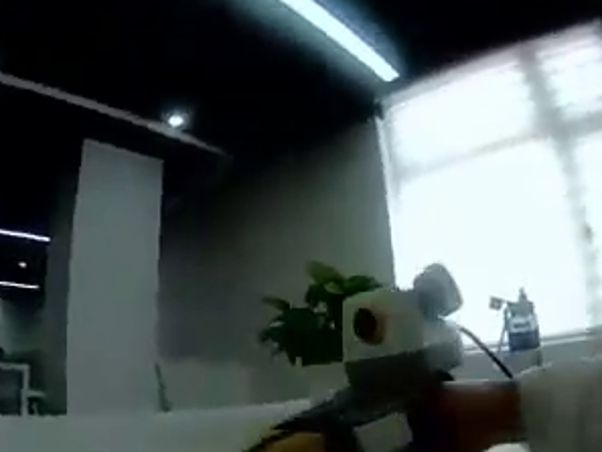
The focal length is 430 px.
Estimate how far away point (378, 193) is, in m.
2.554
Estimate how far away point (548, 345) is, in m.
1.751
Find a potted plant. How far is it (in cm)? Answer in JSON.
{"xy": [305, 331], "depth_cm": 92.7}
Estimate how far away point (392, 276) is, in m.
2.403
